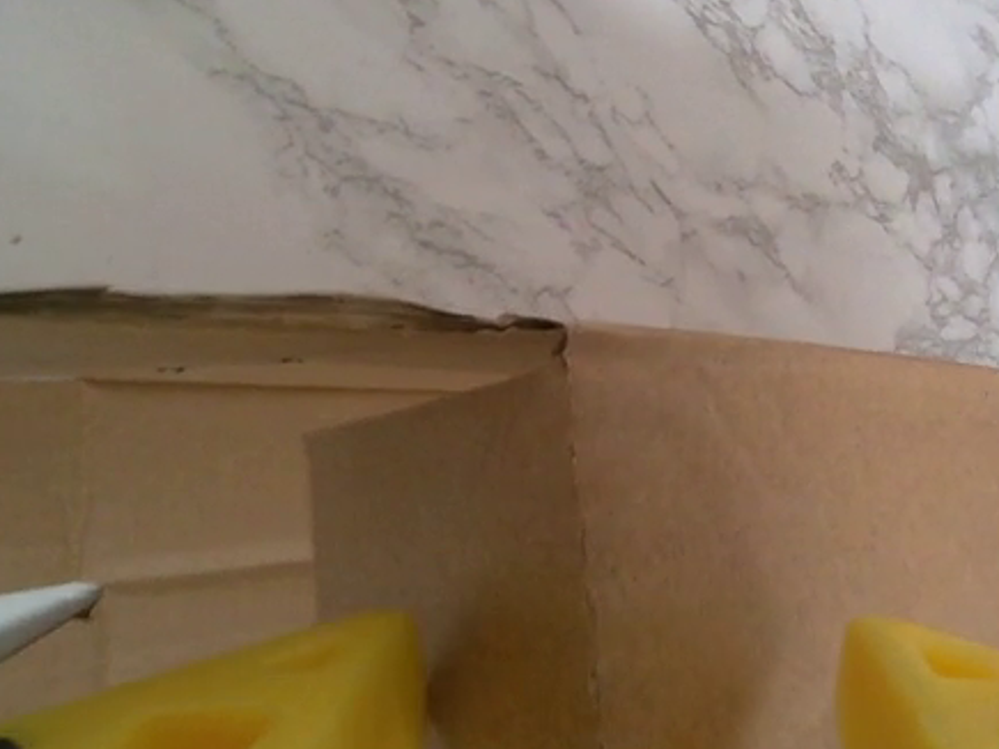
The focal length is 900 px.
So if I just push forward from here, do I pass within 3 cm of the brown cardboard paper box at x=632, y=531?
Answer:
yes
